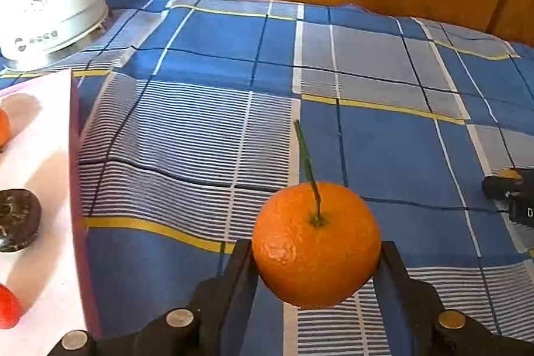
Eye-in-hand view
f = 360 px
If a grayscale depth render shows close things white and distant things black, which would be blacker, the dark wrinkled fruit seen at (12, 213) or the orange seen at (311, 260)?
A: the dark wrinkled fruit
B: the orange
A
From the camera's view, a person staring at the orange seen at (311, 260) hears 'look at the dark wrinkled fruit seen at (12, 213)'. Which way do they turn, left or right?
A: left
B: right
A
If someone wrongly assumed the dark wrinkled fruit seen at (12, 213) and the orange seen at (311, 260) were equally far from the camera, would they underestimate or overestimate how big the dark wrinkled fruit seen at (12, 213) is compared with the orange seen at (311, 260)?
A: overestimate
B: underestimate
B
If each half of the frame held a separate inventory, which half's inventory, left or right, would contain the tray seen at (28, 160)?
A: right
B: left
B
